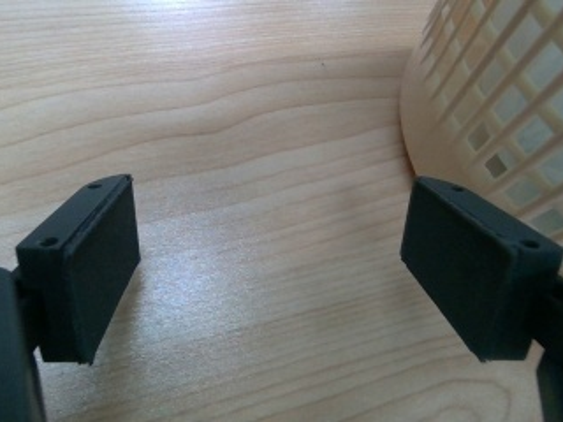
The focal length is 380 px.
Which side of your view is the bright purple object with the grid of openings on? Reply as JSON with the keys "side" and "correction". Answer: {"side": "right", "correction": "The object with the grid of openings is cream or beige, not bright purple."}
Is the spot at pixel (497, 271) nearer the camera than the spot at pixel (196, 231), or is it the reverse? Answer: spot at pixel (497, 271)
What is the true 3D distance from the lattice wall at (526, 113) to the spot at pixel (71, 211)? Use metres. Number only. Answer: 0.135
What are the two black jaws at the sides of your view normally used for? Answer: Gripping and holding objects
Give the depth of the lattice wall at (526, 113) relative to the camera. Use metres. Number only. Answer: 0.126
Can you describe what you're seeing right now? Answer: I see a light wood-grain surface between my two black gripper fingers, with part of a cream, basket-like object with a lattice side at the upper right.
